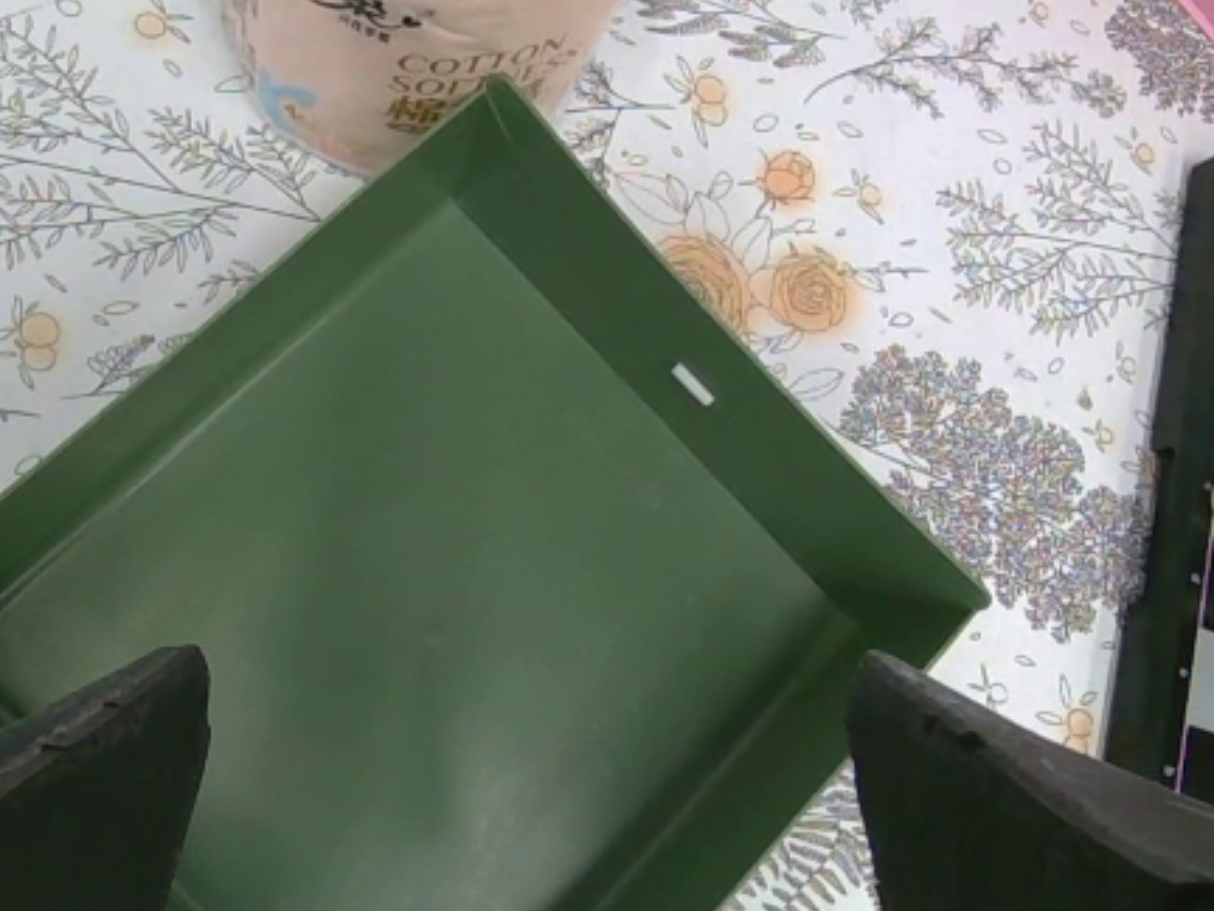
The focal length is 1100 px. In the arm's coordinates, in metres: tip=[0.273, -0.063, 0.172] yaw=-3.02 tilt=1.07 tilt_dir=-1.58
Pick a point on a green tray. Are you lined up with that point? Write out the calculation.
Green tray: pixel (535, 614)
Going straight down, the gripper lands at: (389, 706)
Offset right in the picture ≈ 0.040 m
Offset up in the picture ≈ 0.026 m
Picture right, in the arm's axes = (cos(yaw), sin(yaw)) = (cos(-3.02), sin(-3.02)) = (-0.993, -0.121)
Picture up, in the arm's axes = (-sin(yaw), cos(yaw)) = (0.121, -0.993)
Move = offset right · picture right + offset up · picture up = 0.040 · (-0.993, -0.121) + 0.026 · (0.121, -0.993) = (-0.037, -0.031) m
New position = tip + move = (0.273, -0.063) + (-0.037, -0.031) = (0.236, -0.094) m
Distance to move = √((-0.037)² + (-0.031)²) = 0.048 m
Lined up (within 0.02 m)? 0.048 ≥ 0.02, so no
